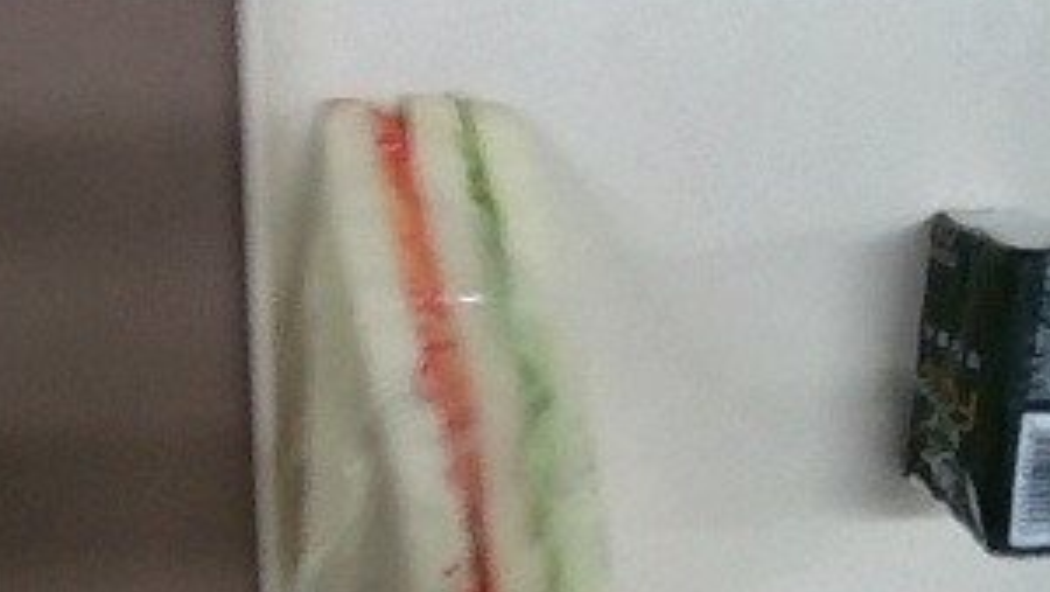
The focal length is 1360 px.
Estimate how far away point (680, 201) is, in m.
0.347
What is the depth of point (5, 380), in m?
0.348
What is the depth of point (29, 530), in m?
0.355
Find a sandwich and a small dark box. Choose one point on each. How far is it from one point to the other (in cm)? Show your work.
Sandwich: at (449, 408), depth ≈ 29.2 cm
Small dark box: at (1016, 380), depth ≈ 30.2 cm
Offset in the image plane ≈ 12.7 cm
Depth offset = 30.2 − 29.2 = 1.0 cm
Straight-line distance = √(offset in the image plane² + depth offset²) = √(12.7² + 1.0²) = 12.7 cm
